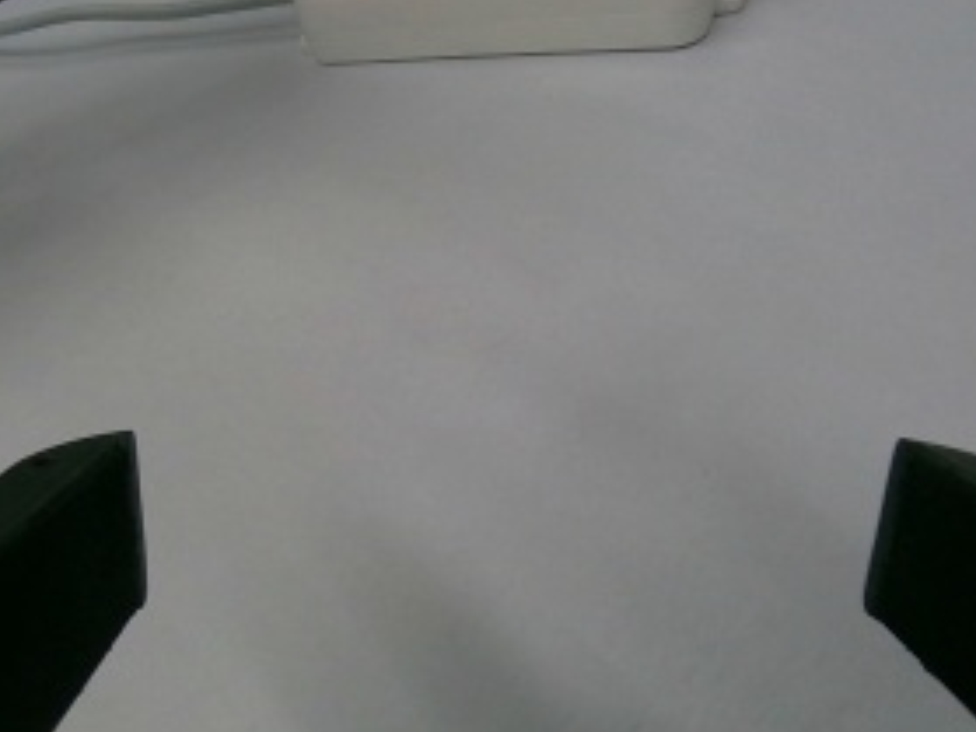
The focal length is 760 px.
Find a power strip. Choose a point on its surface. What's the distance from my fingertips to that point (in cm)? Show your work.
Where the fingertips would meet: pixel (485, 443), depth ≈ 11.2 cm
Power strip: pixel (372, 19), depth ≈ 29.9 cm
Forward = object depth − fingertip depth = 29.9 − 11.2 = 18.7 cm
Right of the fingertips ≈ -3.0 cm
Down from the fingertips ≈ -15.6 cm
Straight-line distance = √(forward² + right² + down²) = √(18.7² + (-3.0)² + (-15.6)²) = 24.5 cm
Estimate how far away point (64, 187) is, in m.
0.323
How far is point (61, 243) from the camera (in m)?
0.297
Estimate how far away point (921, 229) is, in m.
0.190
